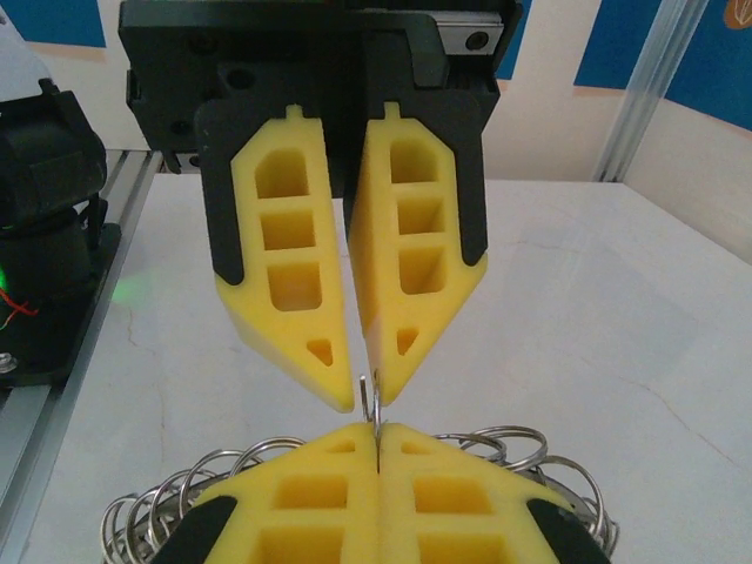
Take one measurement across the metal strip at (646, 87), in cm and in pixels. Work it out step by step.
True size ≈ 5.7 cm
Endpoints: (630, 80), (664, 96)
Apparent size = √((664 − 630)² + (96 − 80)²) = 38 px
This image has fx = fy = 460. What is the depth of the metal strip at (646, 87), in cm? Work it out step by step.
Distance = focal length × true size / apparent size = 460 × 5.7 / 38 = 69.0 cm
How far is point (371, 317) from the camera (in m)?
0.11
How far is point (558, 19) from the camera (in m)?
0.64
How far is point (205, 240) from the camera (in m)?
0.46
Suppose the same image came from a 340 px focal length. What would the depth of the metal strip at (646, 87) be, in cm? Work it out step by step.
Distance = focal length × true size / apparent size = 340 × 5.7 / 38 = 51.0 cm
